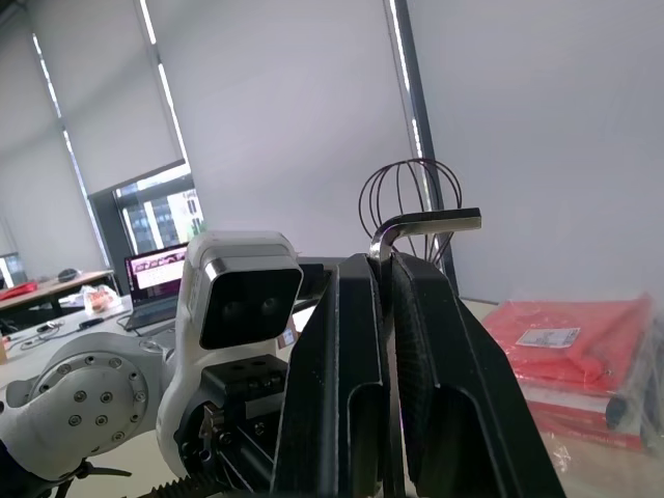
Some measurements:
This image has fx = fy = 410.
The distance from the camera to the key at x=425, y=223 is 9.8 centimeters.
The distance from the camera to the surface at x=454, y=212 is 10.4 centimeters.
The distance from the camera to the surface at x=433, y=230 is 10.0 centimeters.
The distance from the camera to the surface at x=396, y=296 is 8.4 centimeters.
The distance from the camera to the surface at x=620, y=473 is 31.1 centimeters.
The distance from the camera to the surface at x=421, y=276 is 7.9 centimeters.
